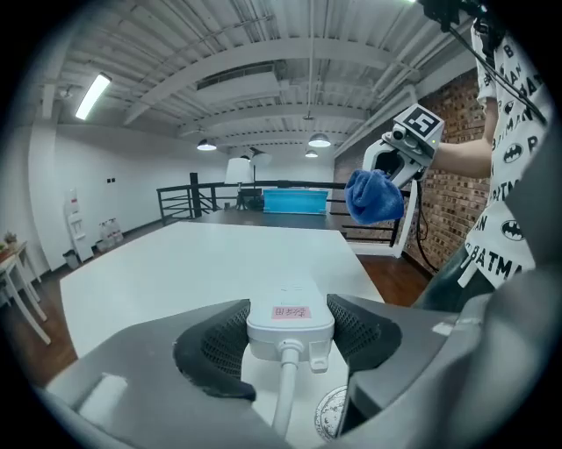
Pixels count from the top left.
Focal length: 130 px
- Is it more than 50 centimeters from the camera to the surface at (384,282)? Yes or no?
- Yes.
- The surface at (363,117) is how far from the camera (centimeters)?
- 248.7 centimeters.
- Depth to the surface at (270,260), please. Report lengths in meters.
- 0.312 meters.
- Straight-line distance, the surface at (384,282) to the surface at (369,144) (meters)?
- 3.152 meters.
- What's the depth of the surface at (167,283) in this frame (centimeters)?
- 20.4 centimeters.
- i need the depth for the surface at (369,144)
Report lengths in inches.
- 102.6 inches.
